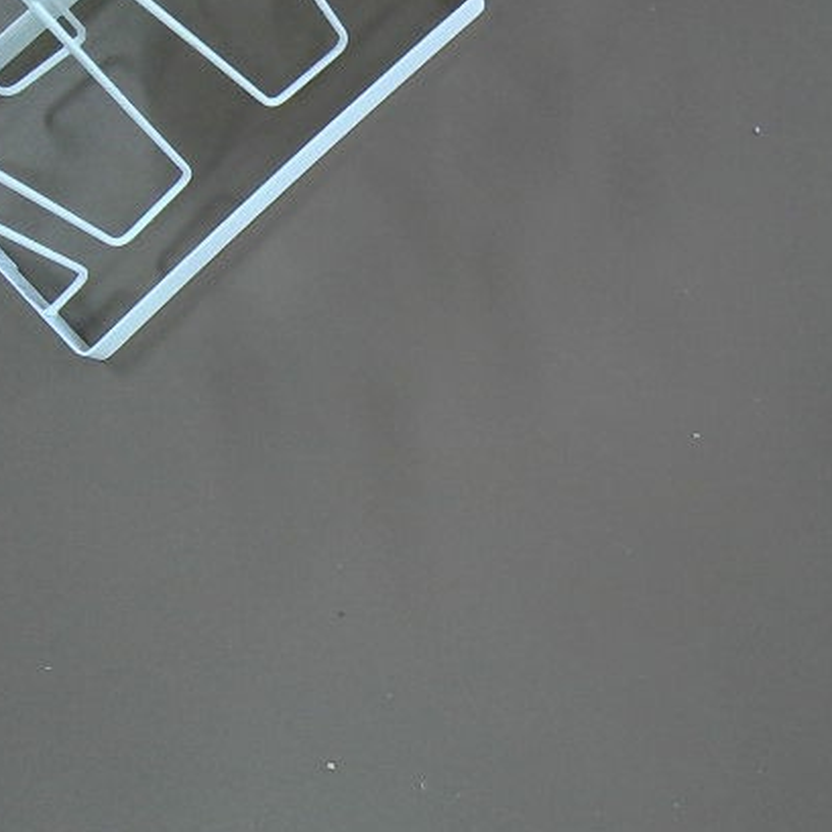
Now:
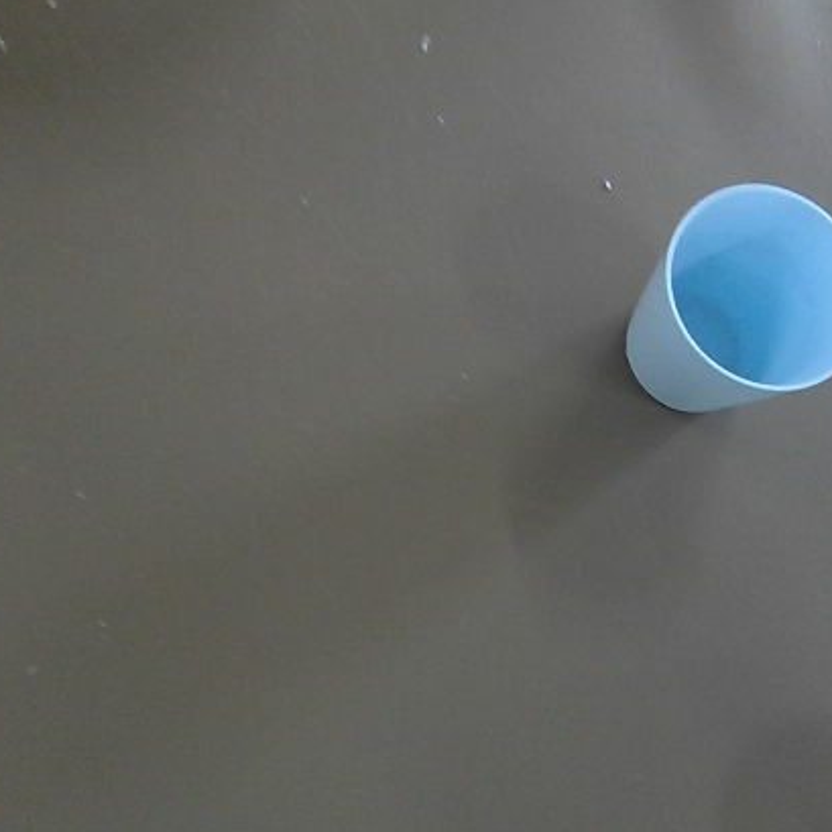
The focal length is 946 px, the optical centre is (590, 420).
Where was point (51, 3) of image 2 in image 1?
out of view
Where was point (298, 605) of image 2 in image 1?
out of view
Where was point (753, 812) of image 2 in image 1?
out of view
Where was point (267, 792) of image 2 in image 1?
out of view
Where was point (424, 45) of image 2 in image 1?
out of view
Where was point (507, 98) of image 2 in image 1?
out of view
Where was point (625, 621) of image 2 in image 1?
out of view
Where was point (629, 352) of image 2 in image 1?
out of view
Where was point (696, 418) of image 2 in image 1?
out of view
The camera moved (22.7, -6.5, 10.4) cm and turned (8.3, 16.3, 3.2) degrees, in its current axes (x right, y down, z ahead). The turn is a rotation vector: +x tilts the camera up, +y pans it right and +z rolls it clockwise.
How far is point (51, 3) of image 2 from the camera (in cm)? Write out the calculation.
Same point in image 1: out of view, so can't triangulate
Depth ≈ 36.9 cm
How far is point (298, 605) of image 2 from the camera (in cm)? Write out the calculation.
Same point in image 1: out of view, so can't triangulate
Depth ≈ 34.4 cm
